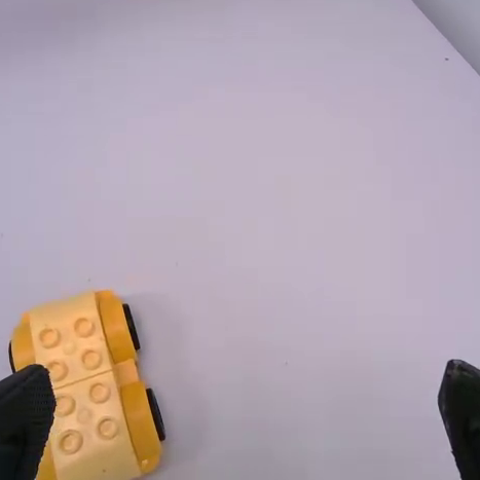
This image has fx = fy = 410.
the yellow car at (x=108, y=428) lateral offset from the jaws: Left: 61 millimeters
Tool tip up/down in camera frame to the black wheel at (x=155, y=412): Down
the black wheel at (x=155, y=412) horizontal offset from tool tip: Left: 45 millimeters
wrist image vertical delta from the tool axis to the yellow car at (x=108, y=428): Down: 83 millimeters
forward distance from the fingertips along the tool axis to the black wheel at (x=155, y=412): 74 millimeters
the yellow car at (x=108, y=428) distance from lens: 180 millimeters
